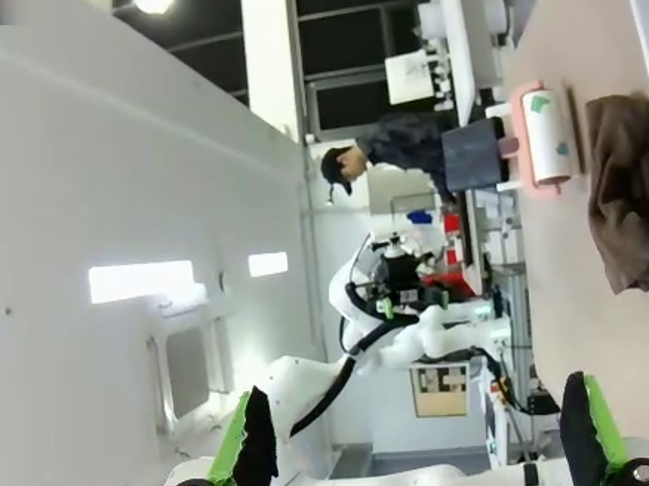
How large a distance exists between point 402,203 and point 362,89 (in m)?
1.463

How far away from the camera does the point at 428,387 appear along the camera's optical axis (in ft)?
10.367

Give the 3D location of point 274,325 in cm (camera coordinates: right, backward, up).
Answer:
(-44.2, -478.2, -73.7)

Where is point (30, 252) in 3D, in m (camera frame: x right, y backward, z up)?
(-1.225, -2.026, -0.043)

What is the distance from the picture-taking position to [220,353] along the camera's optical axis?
3.636 m

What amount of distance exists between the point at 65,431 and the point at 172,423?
0.878 meters

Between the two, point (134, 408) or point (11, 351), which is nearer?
point (11, 351)

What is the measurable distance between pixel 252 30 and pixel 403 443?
16.570ft

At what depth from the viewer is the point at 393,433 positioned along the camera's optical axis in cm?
577.9

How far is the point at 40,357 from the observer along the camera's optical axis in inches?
78.78

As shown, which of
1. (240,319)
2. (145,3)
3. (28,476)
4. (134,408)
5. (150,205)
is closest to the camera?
(28,476)

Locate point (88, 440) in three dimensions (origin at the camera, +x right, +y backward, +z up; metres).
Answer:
(-1.070, -2.189, -0.906)

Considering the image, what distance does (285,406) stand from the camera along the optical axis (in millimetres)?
891

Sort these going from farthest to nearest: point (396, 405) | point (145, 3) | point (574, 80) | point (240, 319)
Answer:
point (396, 405) → point (145, 3) → point (240, 319) → point (574, 80)

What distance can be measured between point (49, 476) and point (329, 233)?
445.7 centimetres

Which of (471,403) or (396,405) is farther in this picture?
(396,405)

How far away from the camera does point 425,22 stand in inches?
193.09

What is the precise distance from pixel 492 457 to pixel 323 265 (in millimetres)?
3738

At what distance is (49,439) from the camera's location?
1.954 meters

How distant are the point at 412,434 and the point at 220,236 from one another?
3354 mm

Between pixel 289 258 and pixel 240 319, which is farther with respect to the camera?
pixel 289 258

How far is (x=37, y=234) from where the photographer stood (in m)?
2.080

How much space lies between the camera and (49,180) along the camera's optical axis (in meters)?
2.180
